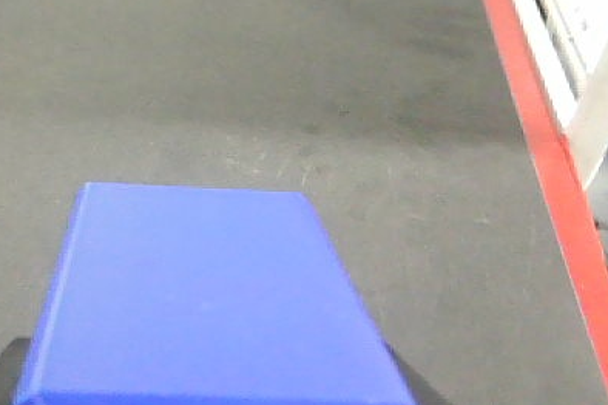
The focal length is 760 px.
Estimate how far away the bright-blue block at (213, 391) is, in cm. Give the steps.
Real size ≈ 4.7 cm
Edge pixels: (17, 391), (408, 391)
Size in the image = 408 − 17 = 391 px
Distance from the camera = focal length × real size ÷ size in the image = 760 × 4.7 ÷ 391 = 9.1 cm
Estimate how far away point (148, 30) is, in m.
0.754
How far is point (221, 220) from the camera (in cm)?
14.1
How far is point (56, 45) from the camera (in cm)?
72.6
